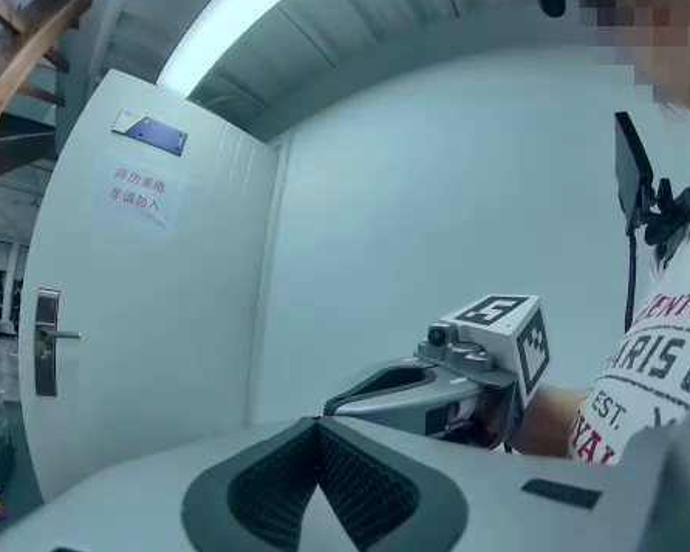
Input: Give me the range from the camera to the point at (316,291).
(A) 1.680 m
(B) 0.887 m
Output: (B) 0.887 m
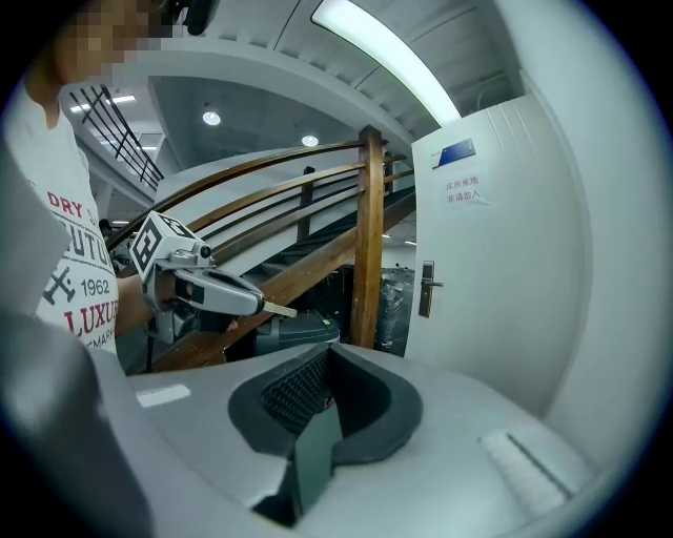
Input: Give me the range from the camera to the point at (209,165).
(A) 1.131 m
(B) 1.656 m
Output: (B) 1.656 m
